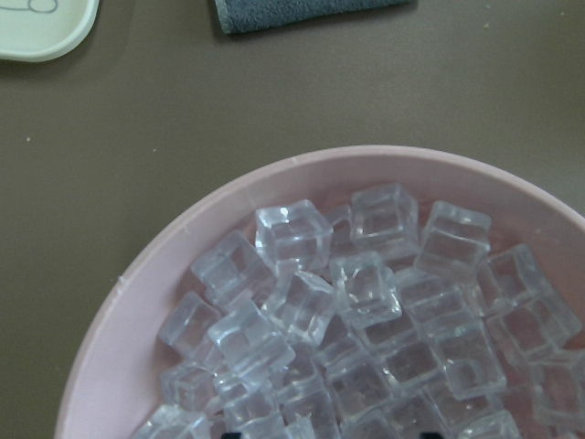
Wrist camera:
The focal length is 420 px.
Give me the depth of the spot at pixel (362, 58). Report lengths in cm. Around 25.1 centimeters.
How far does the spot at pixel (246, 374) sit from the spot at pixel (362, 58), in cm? I get 18.8 centimeters.
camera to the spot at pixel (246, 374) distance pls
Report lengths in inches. It's roughly 6.6 inches from the lens.
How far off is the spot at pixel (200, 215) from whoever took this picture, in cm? I'd estimate 14.1 centimeters.
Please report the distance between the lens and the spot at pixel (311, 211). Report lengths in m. Around 0.164 meters.
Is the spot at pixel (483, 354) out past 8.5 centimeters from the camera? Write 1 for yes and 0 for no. 1
